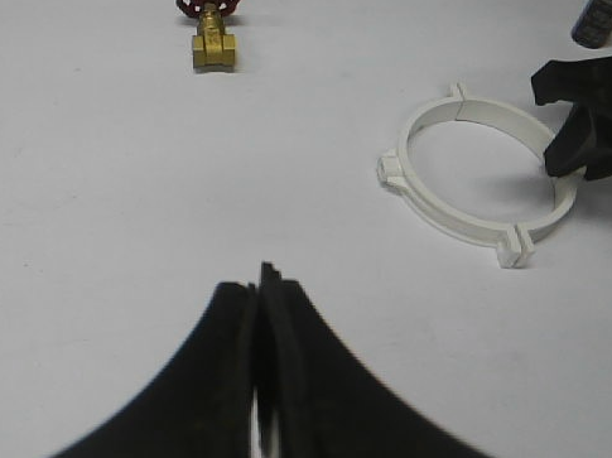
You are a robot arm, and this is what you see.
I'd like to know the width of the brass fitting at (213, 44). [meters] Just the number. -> 0.027
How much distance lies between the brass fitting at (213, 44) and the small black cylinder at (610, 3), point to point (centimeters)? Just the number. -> 32.5
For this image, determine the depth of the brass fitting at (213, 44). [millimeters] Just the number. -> 481
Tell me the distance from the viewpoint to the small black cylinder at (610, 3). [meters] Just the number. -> 0.508
